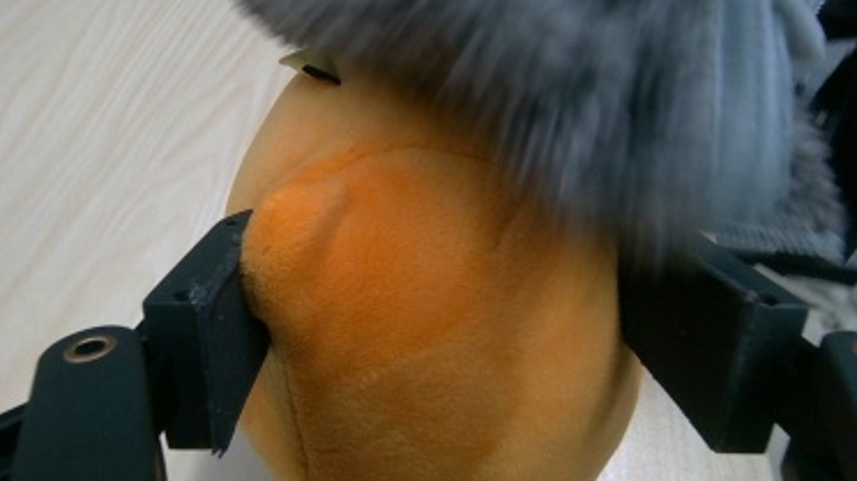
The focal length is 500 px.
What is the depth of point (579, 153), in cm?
6.3
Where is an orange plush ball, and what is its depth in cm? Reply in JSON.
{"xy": [450, 371], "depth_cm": 7.4}
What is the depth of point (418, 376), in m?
0.074
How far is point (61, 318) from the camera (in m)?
0.198
